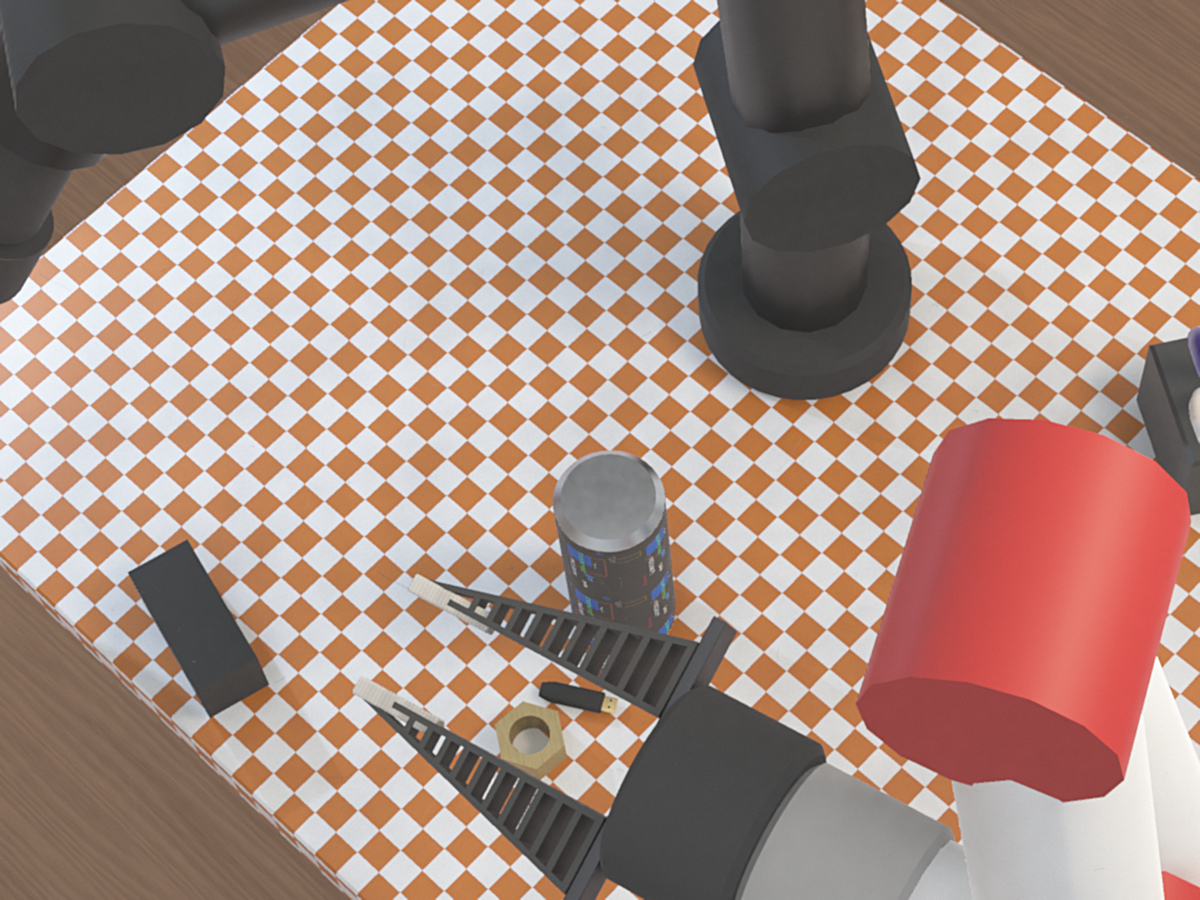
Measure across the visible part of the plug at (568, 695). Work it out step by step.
Physical size ~ 3.9 cm
Edges: (540, 689), (616, 706)
Size in the image = sqrt((616 - 540)**2 + (706 - 689)**2) = 78 px
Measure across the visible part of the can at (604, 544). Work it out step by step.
Physical size ~ 5.1 cm
Edges: (561, 549), (668, 539)
Size in the image = sqrt((668 - 561)**2 + (549 - 539)**2) = 107 px
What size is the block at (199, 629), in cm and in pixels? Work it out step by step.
Physical size ~ 8.5 cm
Edges: (157, 556), (240, 700)
Size in the image = sqrt((240 - 157)**2 + (700 - 556)**2) = 166 px
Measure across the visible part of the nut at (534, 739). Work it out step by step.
Physical size ~ 3.2 cm
Edges: (499, 746), (562, 734)
Size in the image = sqrt((562 - 499)**2 + (746 - 734)**2) = 64 px
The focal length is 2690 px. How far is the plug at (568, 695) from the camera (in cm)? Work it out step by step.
Depth = focal length * physical size / size in the image = 2690 * 3.9 / 78 = 134.5 cm
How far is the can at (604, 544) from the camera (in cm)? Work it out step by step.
Depth = focal length * physical size / size in the image = 2690 * 5.1 / 107 = 128.2 cm
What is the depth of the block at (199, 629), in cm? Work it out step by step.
Depth = focal length * physical size / size in the image = 2690 * 8.5 / 166 = 137.7 cm
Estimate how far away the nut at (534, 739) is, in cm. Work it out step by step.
Depth = focal length * physical size / size in the image = 2690 * 3.2 / 64 = 134.5 cm
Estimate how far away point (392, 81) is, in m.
1.546
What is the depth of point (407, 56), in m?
1.553
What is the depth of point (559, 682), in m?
1.362
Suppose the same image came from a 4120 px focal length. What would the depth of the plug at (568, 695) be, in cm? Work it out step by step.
Depth = focal length * physical size / size in the image = 4120 * 3.9 / 78 = 206.0 cm
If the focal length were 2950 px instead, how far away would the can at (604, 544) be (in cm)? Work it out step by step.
Depth = focal length * physical size / size in the image = 2950 * 5.1 / 107 = 140.6 cm
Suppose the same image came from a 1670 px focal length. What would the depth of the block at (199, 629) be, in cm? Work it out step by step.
Depth = focal length * physical size / size in the image = 1670 * 8.5 / 166 = 85.5 cm
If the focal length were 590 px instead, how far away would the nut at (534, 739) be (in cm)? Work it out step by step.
Depth = focal length * physical size / size in the image = 590 * 3.2 / 64 = 29.5 cm
